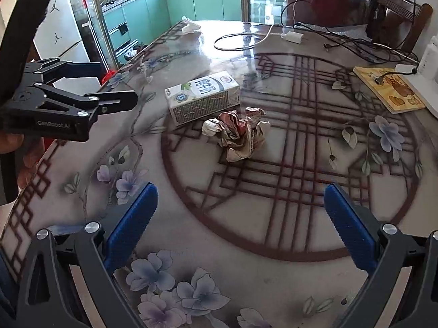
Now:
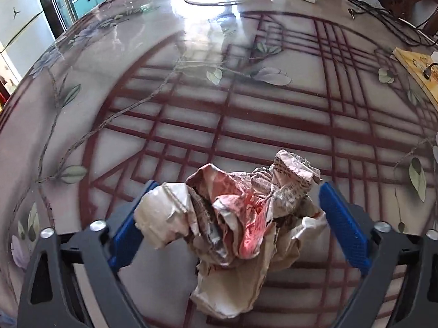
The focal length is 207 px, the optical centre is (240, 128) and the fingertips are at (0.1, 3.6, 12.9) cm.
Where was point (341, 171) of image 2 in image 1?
[292, 128]
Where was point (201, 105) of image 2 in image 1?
[225, 101]
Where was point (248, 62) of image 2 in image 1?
[250, 83]
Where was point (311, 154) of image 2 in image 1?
[276, 120]
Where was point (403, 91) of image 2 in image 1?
[351, 93]
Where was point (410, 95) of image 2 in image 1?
[358, 95]
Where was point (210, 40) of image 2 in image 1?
[230, 72]
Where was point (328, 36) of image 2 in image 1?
[302, 65]
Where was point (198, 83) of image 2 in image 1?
[223, 92]
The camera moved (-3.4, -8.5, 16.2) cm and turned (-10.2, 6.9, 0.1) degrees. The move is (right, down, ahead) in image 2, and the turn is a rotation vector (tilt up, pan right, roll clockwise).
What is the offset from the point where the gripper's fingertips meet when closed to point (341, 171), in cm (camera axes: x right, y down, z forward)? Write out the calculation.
Same point in image 1: (292, 128)
Lens distortion: noticeable, but triangulation still works here
Without the rotation = (292, 128) rotated by (10.2, -6.9, -0.1) degrees = (267, 91)
Shift in y = 91 - 171 = -80 px
Pixels from centre = 91 - 128 = -37 px
Depth = (focal length * move down - pixels from centre * move ahead) / shift = (207 * (-8.5) - (-37) * 16.2) / (-80) = (-1759.5 - (-599.4)) / (-80) = -1160.1 / (-80) = 14.5 cm
Right of the camera ≈ 7.8 cm
Down from the camera ≈ 3.4 cm
From the fingertips = (right, down, depth) - fingertips = (7.8, 3.4, 14.5) - (0.1, 3.6, 12.9) = (7.7, -0.2, 1.6) cm
Between the fingers? no
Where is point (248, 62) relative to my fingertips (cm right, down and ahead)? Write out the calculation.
Same point in image 1: (250, 83)
Lens distortion: small
Without the rotation = (250, 83) rotated by (10.2, -6.9, -0.1) degrees = (225, 42)
Shift in x = 225 - 248 = -23 px
Pixels from centre = 225 - 240 = -15 px
Depth = (focal length * move right - pixels from centre * move ahead) / shift = (207 * (-3.4) - (-15) * 16.2) / (-23) = (-703.8 - (-243)) / (-23) = -460.8 / (-23) = 20.0 cm
Right of the camera = (x - centre x) * depth / focal length = (248 - 240) * 20.0 / 207 = 0.8 cm
Down from the camera = (y - centre y) * depth / focal length = (62 - 128) * 20.0 / 207 = -6.4 cm
From the fingertips = (right, down, depth) - fingertips = (0.8, -6.4, 20.0) - (0.1, 3.6, 12.9) = (0.7, -10.0, 7.1) cm
Between the fingers? no
